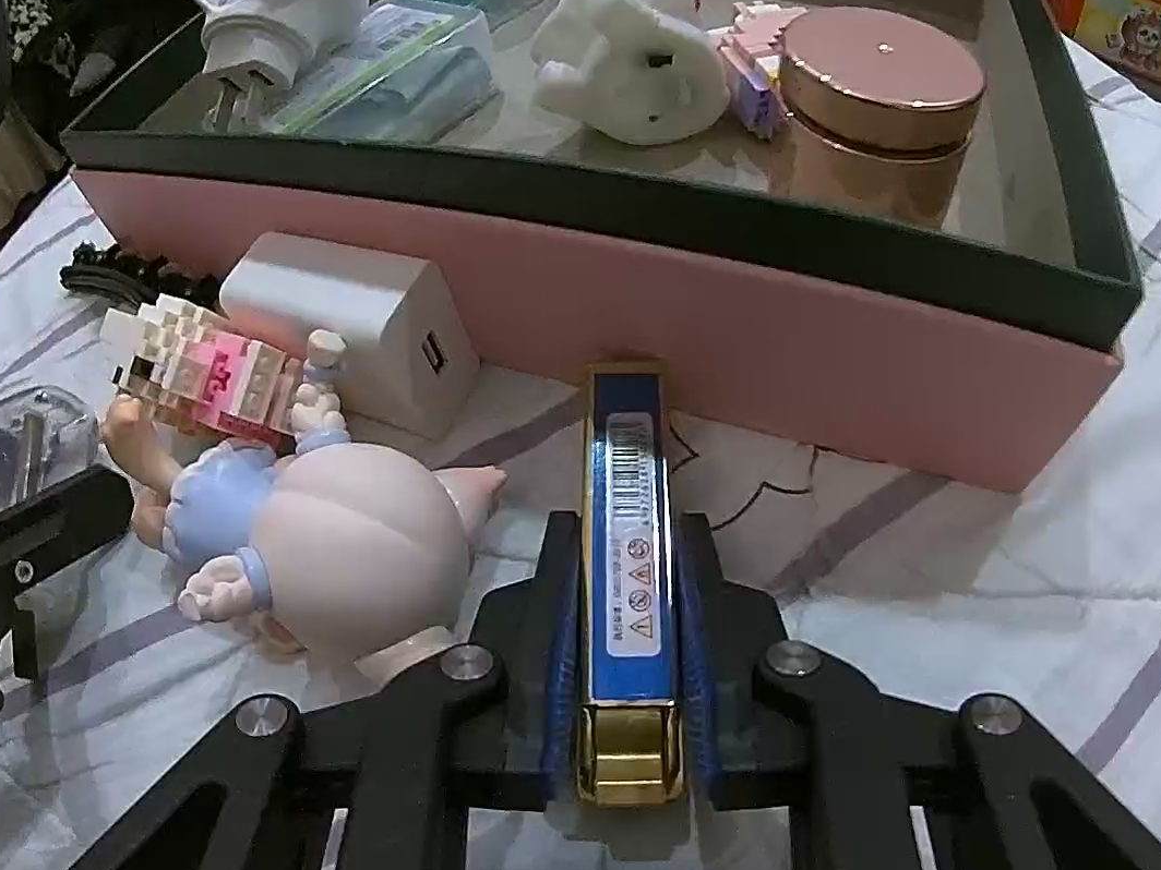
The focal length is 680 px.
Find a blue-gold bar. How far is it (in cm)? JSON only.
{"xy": [632, 724], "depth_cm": 9.0}
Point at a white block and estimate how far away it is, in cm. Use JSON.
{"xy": [390, 305], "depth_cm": 12.0}
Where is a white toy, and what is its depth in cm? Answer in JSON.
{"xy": [625, 59], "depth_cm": 16.3}
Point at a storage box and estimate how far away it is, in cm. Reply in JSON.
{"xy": [1159, 49], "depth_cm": 74.7}
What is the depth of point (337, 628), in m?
0.10
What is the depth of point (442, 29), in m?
0.19
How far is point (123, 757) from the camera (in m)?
0.10
